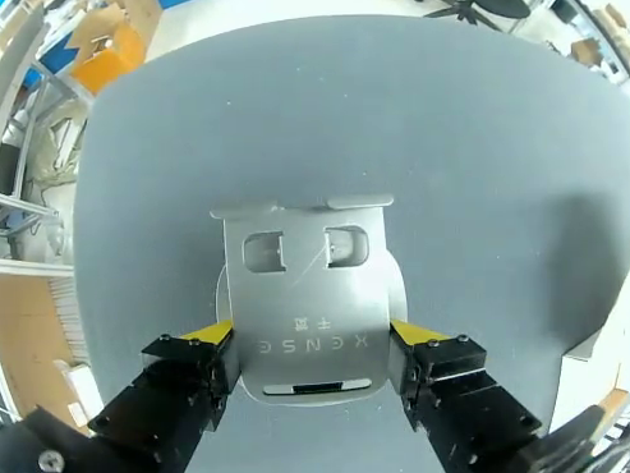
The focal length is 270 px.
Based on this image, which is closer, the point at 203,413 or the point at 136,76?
the point at 203,413

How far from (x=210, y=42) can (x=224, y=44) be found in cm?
1.9

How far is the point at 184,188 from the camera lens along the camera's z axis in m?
0.196

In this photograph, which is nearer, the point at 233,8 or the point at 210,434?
the point at 210,434

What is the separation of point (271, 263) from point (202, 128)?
164 millimetres

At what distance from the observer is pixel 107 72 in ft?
2.946

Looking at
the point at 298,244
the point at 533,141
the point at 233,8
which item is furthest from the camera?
the point at 233,8

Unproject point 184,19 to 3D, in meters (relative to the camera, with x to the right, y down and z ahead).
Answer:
(-0.819, -1.348, 1.122)

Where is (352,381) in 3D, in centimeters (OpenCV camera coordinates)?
(1.6, 6.2, 10.3)

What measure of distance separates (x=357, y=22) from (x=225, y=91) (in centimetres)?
16.3

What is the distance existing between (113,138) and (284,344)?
0.262 metres

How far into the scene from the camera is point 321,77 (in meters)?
0.209

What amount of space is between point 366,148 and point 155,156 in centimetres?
18.1

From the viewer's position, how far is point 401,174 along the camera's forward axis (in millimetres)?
197

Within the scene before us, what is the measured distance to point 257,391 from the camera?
98 millimetres

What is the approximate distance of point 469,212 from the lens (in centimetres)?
19.3

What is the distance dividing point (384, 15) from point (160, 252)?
1.102 ft

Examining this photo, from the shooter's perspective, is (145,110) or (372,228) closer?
(372,228)

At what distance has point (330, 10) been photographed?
111.0 cm

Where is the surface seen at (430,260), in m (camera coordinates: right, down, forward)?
(0.086, 0.018, 0.189)

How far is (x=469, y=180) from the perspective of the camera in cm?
19.7

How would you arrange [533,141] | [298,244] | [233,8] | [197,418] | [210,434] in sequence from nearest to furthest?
[197,418] → [298,244] → [210,434] → [533,141] → [233,8]

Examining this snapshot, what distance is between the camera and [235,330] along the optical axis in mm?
99
